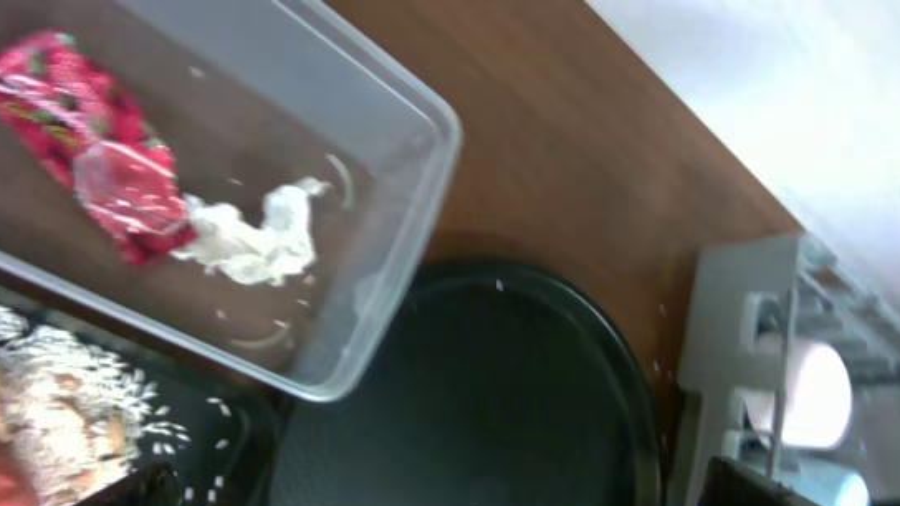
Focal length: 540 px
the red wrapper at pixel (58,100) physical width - 5.8 cm
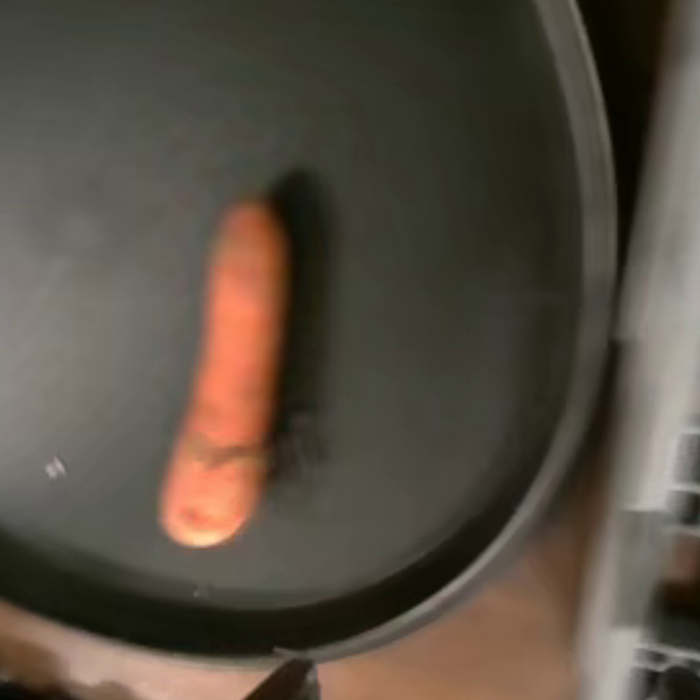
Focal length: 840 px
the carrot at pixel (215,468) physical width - 2.5 cm
